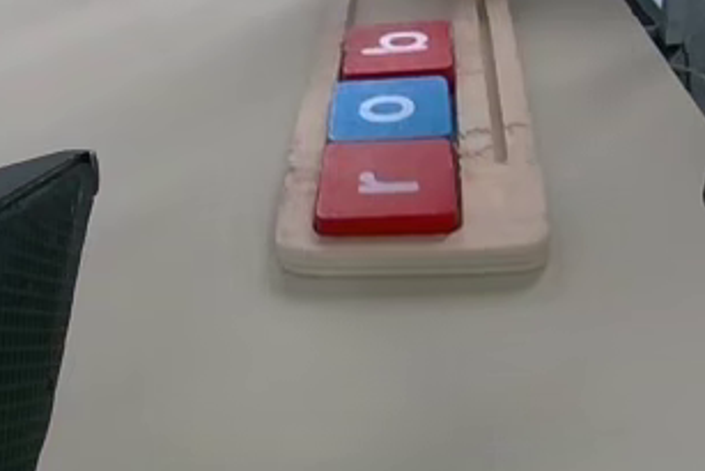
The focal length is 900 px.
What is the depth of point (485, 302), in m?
0.189
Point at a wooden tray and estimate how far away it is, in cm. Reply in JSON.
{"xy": [504, 235], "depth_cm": 19.5}
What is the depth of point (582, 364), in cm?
17.1
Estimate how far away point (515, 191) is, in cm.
20.7
